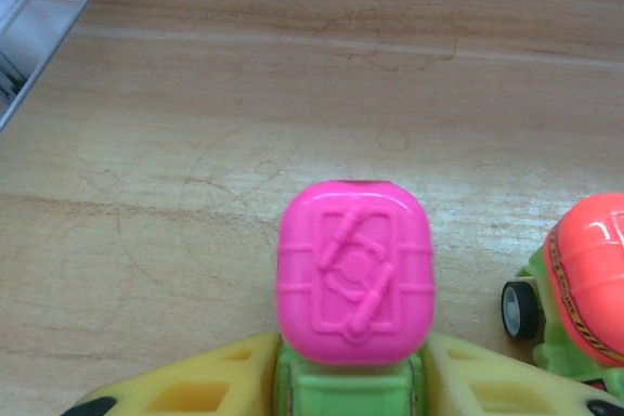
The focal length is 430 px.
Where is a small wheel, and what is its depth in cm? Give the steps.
Position in the image: (518, 298)
Opposite edges: (520, 282), (520, 338)
Span in pixels = 338 − 282 = 56 px
Physical span ≈ 1.2 cm
Distance from the camera = focal length × physical span / span in pixels = 430 × 1.2 / 56 = 9.2 cm
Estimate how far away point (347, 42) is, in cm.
14.7
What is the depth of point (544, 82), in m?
0.14
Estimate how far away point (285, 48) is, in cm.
14.7
